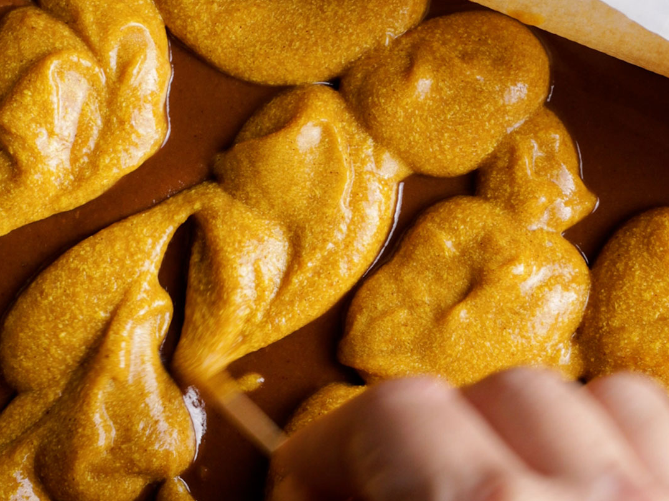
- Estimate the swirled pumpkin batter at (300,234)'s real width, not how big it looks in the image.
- 41 mm
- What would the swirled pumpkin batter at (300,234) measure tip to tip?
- 71 mm
